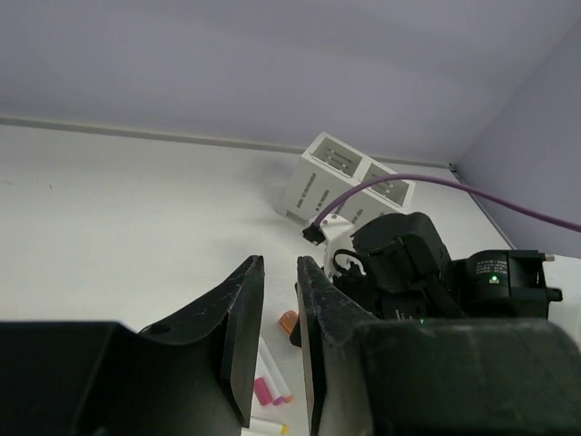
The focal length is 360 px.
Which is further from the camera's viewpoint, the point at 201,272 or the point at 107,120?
the point at 107,120

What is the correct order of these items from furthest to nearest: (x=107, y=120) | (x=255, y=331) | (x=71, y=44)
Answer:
1. (x=107, y=120)
2. (x=71, y=44)
3. (x=255, y=331)

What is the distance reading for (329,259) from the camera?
15.38 inches

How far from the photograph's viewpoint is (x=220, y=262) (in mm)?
529

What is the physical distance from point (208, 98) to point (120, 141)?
0.18 metres

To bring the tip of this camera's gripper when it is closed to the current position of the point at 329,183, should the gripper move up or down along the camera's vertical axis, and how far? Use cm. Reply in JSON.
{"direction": "up", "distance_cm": 7.9}

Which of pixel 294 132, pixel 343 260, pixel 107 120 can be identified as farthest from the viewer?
pixel 294 132

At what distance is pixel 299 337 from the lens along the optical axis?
0.46 m

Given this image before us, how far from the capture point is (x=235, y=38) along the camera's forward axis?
1.995 ft

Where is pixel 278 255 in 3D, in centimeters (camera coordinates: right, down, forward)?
(-2.4, 5.2, 57.5)

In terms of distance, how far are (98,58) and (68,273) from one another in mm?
356

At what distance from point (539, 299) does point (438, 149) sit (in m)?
0.78

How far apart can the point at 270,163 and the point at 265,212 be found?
14.4 cm

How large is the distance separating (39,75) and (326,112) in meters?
0.53

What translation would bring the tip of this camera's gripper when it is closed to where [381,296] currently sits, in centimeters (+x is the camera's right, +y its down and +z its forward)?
(9.2, 5.5, 19.4)

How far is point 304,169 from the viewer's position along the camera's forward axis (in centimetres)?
57.0

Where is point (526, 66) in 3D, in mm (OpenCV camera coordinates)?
(555, -371, 834)

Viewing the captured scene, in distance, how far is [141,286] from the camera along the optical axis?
18.15 inches

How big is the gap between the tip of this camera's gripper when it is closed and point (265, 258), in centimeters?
41.6

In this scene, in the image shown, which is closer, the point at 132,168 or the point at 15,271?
the point at 15,271

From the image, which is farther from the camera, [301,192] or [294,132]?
[294,132]

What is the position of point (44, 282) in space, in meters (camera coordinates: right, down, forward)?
(-0.299, 0.072, 0.423)

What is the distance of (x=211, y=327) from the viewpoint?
0.07m

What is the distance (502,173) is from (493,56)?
0.29 metres

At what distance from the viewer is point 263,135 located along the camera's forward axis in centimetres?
78.2

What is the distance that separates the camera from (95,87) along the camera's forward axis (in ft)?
1.98

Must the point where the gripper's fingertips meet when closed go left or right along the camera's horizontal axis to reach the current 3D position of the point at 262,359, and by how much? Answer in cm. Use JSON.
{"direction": "left", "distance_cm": 3.2}
